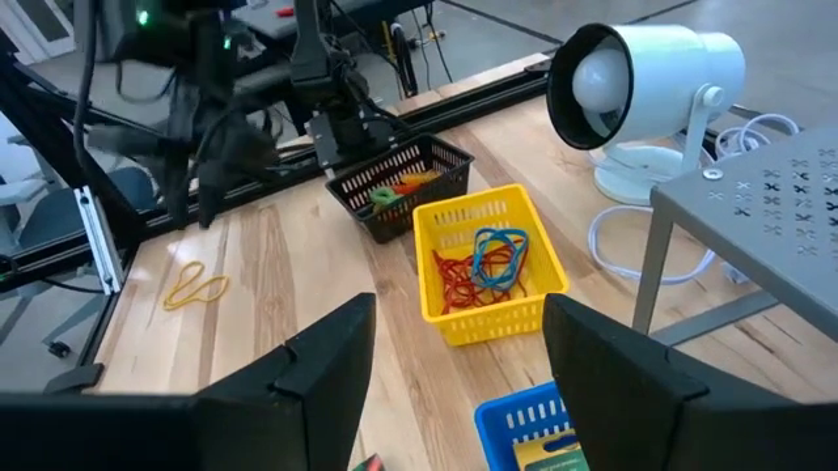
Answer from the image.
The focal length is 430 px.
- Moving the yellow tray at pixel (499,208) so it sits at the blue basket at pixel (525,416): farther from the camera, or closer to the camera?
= closer
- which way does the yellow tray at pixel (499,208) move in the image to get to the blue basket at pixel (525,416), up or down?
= down
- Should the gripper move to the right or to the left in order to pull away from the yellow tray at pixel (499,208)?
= left
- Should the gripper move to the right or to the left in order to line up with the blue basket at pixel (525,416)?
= right
